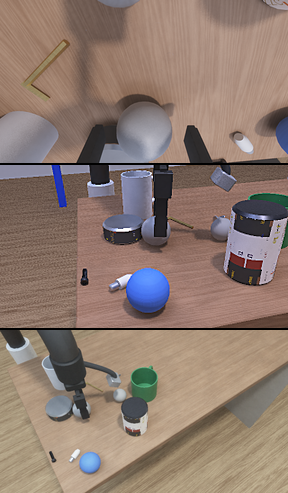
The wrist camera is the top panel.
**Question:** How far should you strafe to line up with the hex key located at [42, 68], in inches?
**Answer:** 3.9 inches left.

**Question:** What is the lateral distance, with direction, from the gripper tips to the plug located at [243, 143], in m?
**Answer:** 0.127 metres right.

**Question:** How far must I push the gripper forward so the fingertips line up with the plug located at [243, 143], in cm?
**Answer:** 2.3 centimetres.

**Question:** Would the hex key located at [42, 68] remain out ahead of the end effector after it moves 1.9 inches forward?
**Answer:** No.

